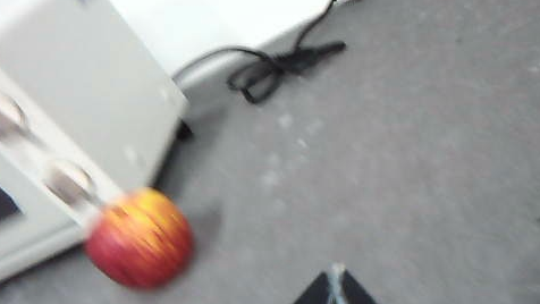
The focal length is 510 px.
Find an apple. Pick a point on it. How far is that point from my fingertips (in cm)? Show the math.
Where the fingertips would meet: pixel (336, 284), depth ≈ 13.4 cm
Apple: pixel (140, 243), depth ≈ 37.7 cm
Forward = object depth - fingertip depth = 37.7 - 13.4 = 24.3 cm
Right of the fingertips ≈ -14.5 cm
Down from the fingertips ≈ 1.7 cm
Distance = √(forward² + right² + down²) = √(24.3² + (-14.5)² + 1.7²) = 28.3 cm
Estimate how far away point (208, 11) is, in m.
0.727
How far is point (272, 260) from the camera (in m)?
0.362
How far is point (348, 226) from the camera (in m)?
0.347
